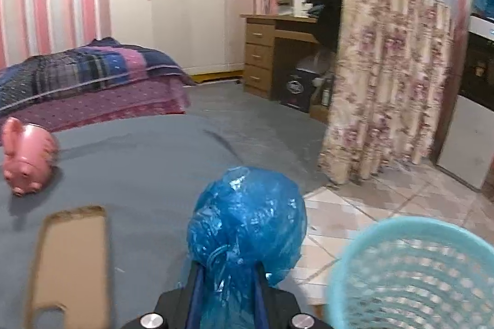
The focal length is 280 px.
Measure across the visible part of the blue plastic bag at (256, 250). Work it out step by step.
Physical span: about 4.8 cm
Edge pixels: (192, 259), (301, 245)
Span in pixels = sqrt((301 - 192)^2 + (259 - 245)^2) = 110 px
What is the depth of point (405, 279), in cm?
29.5
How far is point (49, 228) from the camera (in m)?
0.26
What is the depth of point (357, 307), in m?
0.31
